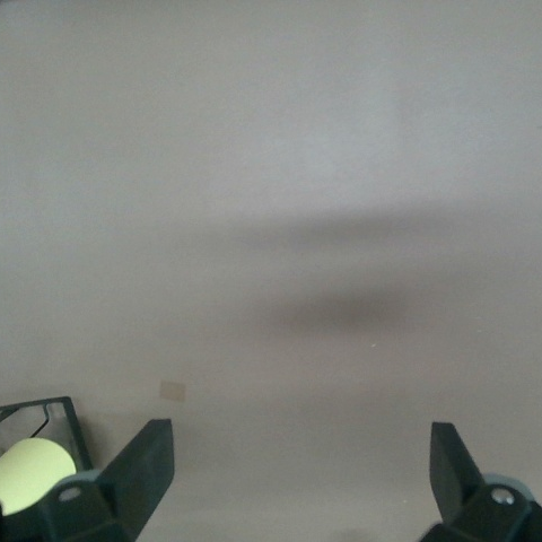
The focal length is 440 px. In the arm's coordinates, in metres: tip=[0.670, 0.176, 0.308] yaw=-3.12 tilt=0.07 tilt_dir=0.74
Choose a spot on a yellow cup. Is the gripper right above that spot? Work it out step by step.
Yellow cup: pixel (22, 465)
Spot straight below the gripper: (338, 281)
Error right in the image ≈ -0.300 m
Error up in the image ≈ -0.161 m
Image right, in the arm's axes = (cos(yaw), sin(yaw)) = (cos(-3.12), sin(-3.12)) = (-1.000, -0.022)
Image up, in the arm's axes = (-sin(yaw), cos(yaw)) = (0.022, -1.000)
Move = error right × image right + error up × image up = -0.300 × (-1.000, -0.022) + (-0.161) × (0.022, -1.000) = (0.296, 0.168) m
New position = tip + move = (0.670, 0.176) + (0.296, 0.168) = (0.966, 0.344) m
Length of the move = √(0.296² + 0.168²) = 0.340 m
Lined up (within 0.02 m)? 0.340 ≥ 0.02, so no
